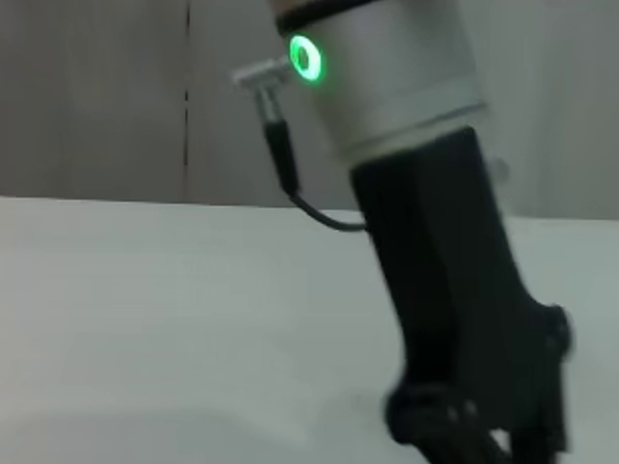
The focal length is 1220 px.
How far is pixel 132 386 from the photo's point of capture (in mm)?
551

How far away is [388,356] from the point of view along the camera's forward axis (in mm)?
604

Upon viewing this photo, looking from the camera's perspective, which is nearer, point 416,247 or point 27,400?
point 416,247

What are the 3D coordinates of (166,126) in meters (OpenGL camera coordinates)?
(-0.211, 0.156, -1.885)

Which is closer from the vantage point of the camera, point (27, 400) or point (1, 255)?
point (27, 400)

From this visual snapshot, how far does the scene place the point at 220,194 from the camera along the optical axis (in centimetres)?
192.6

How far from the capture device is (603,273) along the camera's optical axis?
73.6 cm

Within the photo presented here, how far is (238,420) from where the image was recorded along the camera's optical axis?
20.98 inches

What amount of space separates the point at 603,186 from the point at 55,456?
92.6 centimetres

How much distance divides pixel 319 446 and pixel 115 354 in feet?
0.373

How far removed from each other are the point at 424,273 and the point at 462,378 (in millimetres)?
36

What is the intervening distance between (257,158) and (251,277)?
123.3 cm

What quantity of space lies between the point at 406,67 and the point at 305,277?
31.4cm

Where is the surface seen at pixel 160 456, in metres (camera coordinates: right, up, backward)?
(-0.061, -0.092, -0.502)

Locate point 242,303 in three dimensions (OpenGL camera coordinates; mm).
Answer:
(-34, -37, -640)

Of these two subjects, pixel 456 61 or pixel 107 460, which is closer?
pixel 456 61

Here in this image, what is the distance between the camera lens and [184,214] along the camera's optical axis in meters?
0.739

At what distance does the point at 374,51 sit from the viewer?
37.3 cm

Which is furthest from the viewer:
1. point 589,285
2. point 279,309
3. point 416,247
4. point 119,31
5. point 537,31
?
point 119,31

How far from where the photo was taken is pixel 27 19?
71.88 inches

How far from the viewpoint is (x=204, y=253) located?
2.266ft

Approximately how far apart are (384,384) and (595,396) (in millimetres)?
107

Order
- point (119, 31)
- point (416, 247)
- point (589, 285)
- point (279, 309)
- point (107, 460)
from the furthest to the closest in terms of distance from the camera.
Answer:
1. point (119, 31)
2. point (589, 285)
3. point (279, 309)
4. point (107, 460)
5. point (416, 247)
